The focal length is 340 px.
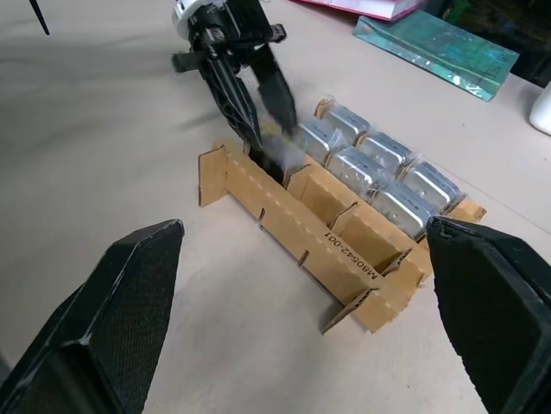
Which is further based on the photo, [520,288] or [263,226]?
[263,226]

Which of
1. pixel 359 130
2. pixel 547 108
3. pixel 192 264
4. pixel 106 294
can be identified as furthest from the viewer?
pixel 547 108

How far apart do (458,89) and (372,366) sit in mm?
478

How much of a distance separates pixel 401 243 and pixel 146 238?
20.6 centimetres

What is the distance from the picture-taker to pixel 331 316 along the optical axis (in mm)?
236

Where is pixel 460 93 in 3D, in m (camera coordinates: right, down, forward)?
(0.285, -0.174, 0.522)

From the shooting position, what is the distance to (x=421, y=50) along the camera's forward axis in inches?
20.82

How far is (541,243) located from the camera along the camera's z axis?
334 mm

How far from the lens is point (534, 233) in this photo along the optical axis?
340 mm

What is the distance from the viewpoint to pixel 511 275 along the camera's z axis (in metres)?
0.07

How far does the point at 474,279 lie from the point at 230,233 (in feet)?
0.67

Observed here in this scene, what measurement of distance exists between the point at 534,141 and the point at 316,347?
457mm

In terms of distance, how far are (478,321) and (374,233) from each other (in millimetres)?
182

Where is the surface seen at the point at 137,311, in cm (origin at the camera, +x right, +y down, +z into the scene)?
(-2.8, 2.2, 6.9)

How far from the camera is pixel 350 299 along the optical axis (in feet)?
0.75

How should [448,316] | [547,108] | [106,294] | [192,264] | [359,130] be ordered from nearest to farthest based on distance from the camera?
[106,294]
[448,316]
[192,264]
[359,130]
[547,108]

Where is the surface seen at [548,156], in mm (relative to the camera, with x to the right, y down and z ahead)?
(363, -66, 451)

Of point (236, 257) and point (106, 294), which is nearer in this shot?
point (106, 294)

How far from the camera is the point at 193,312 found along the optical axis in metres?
0.22

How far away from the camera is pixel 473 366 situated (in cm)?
7.5

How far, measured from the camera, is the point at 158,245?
82mm

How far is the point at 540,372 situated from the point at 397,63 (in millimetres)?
571

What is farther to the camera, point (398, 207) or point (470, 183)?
point (470, 183)
